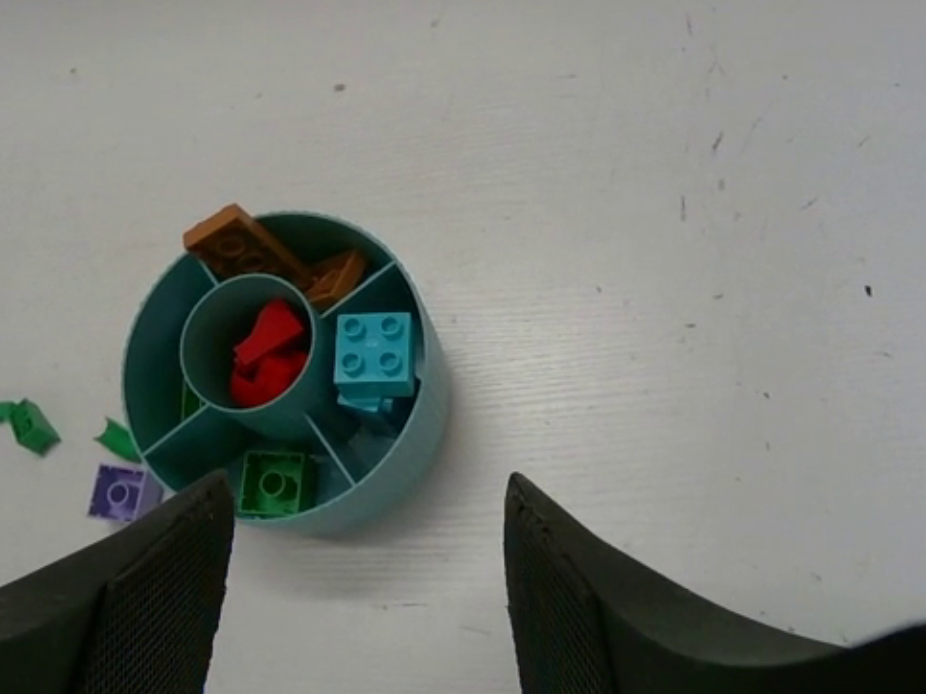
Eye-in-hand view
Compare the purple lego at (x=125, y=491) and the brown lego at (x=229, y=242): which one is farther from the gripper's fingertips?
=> the purple lego
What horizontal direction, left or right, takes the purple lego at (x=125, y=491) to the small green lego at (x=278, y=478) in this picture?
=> right
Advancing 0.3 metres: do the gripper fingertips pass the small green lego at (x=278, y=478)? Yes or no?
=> yes
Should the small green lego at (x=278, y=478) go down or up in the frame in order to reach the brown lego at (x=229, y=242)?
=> up
